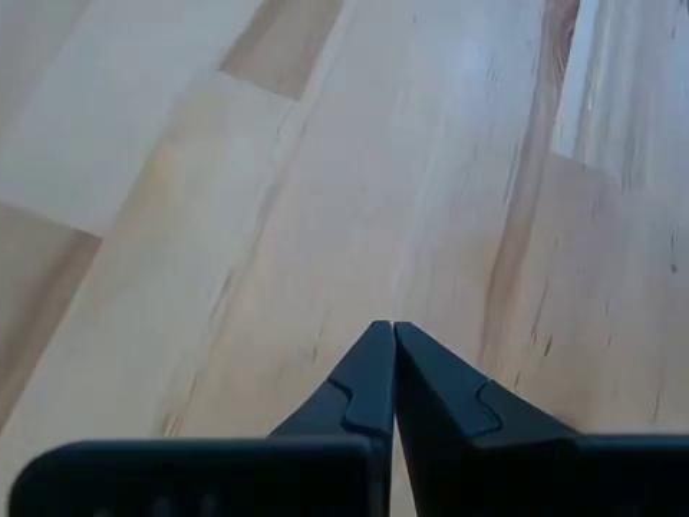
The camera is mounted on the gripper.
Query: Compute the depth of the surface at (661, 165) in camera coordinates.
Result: Roughly 18.1 centimeters.
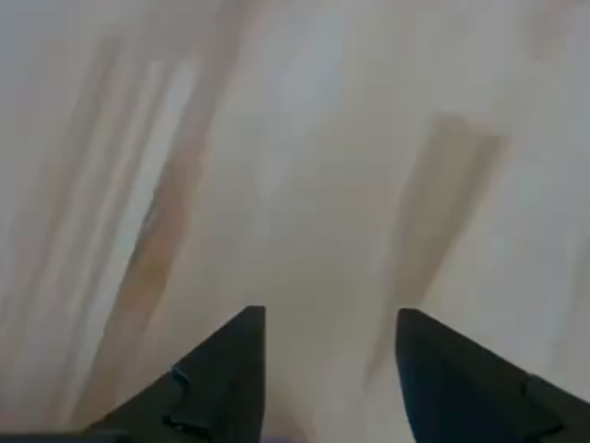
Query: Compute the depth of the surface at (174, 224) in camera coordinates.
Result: Roughly 20.3 centimeters.
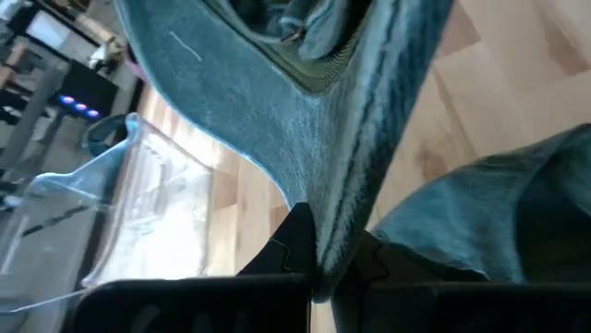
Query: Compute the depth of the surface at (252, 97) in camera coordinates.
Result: Roughly 13.4 centimeters.
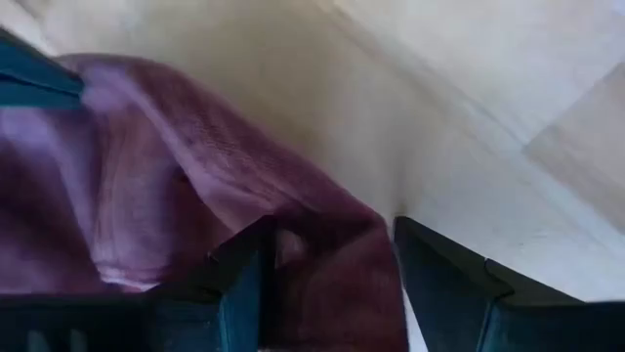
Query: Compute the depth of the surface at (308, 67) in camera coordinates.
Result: Roughly 11.1 centimeters.
